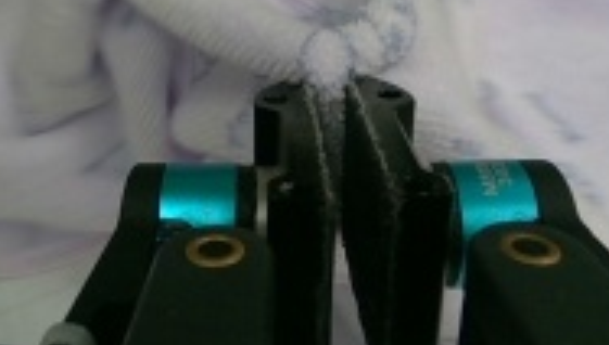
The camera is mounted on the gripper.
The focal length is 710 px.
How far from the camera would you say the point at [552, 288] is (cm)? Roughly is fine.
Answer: 7 centimeters, roughly.
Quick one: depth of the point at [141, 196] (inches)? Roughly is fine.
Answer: It's 3 inches away.
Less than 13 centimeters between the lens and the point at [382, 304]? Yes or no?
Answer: yes
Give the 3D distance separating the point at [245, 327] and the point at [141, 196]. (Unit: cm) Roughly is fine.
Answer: About 3 centimeters.
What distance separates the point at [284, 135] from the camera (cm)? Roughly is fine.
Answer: 9 centimeters.
